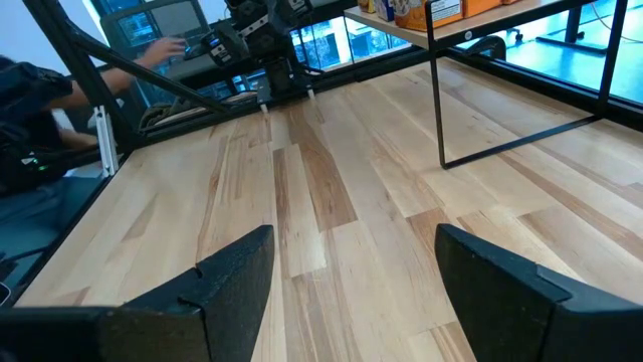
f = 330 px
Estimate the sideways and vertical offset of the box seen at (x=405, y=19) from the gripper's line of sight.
3.0 inches right and 3.8 inches up

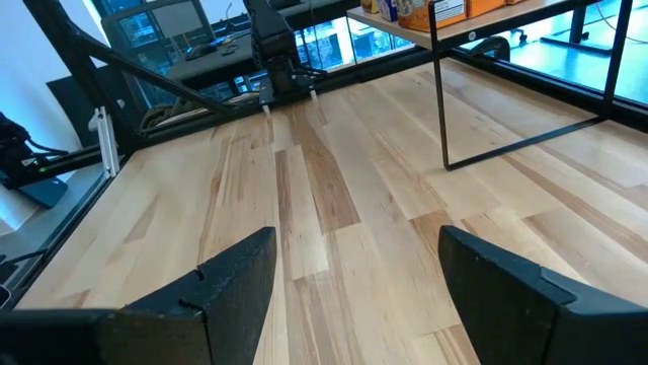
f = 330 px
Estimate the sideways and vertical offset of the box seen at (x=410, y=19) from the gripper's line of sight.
3.0 inches right and 3.8 inches up

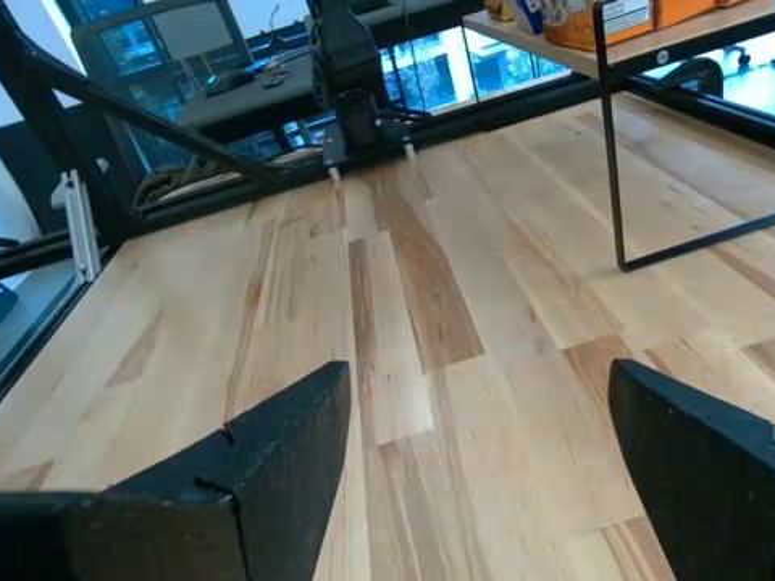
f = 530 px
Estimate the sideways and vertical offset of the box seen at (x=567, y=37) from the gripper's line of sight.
3.1 inches right and 3.7 inches up

